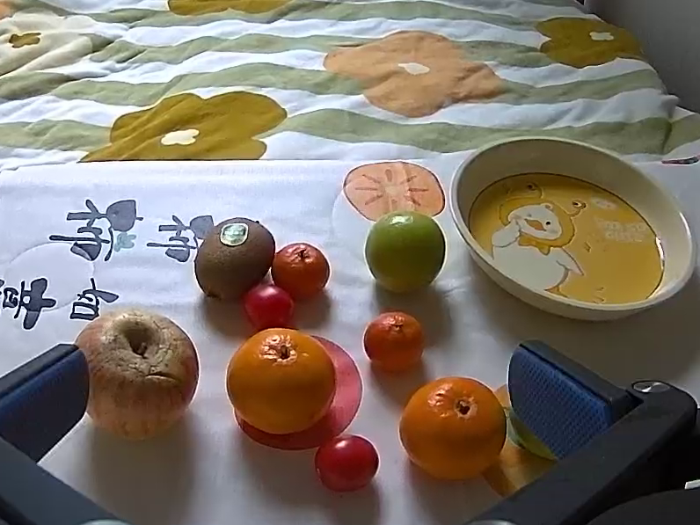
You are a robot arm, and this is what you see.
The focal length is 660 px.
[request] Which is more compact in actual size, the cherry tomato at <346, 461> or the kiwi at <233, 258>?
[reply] The cherry tomato.
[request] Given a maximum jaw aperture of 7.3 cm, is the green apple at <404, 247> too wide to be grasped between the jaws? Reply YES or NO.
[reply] NO.
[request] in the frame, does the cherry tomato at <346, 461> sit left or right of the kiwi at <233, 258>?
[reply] Right.
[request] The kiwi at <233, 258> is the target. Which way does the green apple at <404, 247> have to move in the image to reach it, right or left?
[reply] Left.
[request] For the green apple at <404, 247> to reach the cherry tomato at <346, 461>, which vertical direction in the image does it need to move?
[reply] Down.
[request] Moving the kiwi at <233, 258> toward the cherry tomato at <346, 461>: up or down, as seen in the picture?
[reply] Down.
